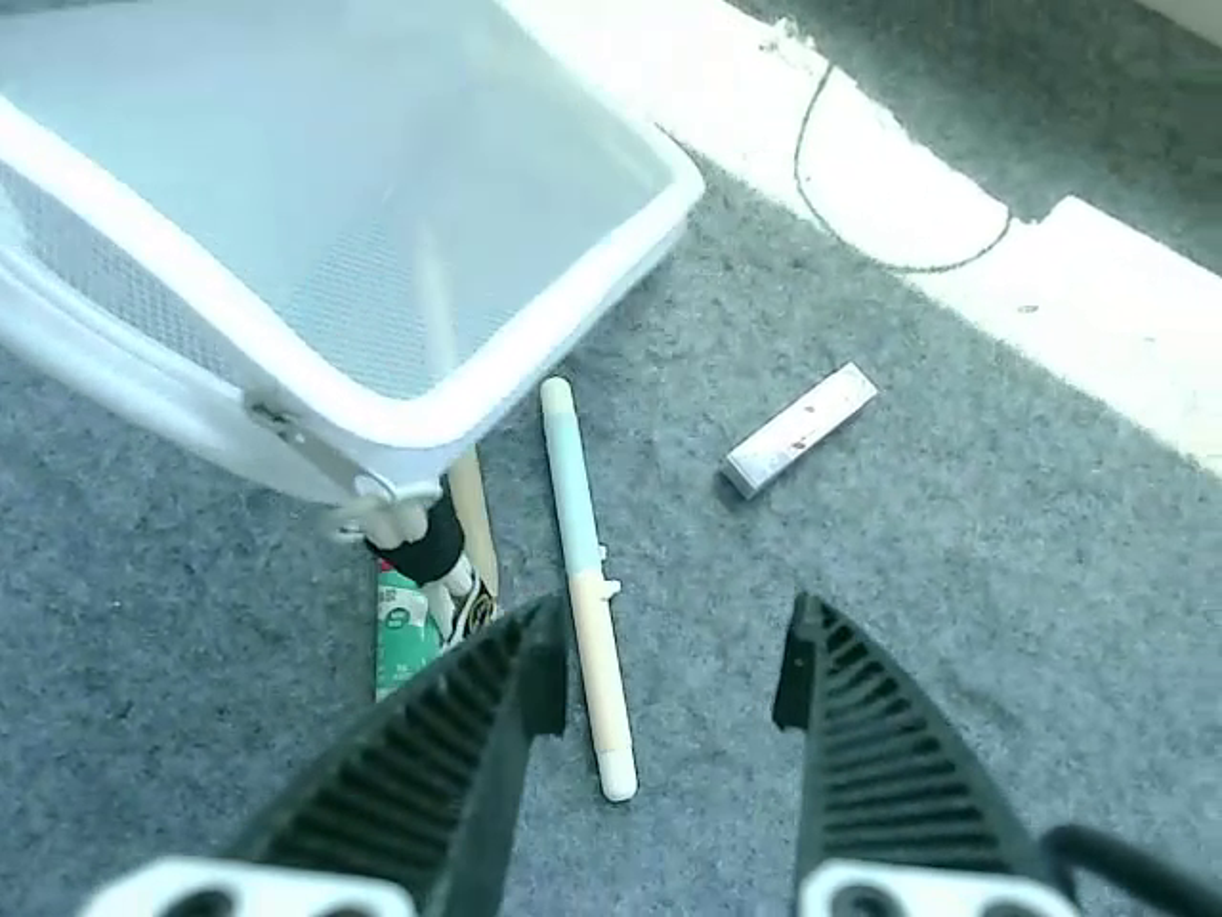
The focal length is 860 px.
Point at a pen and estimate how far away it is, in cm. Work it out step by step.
Location: (577, 575)
Edges: (561, 379), (626, 798)
Apparent span = sqrt((626 - 561)^2 + (798 - 379)^2) = 424 px
Physical span ≈ 14.0 cm
Depth = focal length * physical span / apparent span = 860 * 14.0 / 424 = 28.4 cm
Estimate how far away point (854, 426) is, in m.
0.319
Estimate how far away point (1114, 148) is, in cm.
37.2
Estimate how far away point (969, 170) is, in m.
0.360
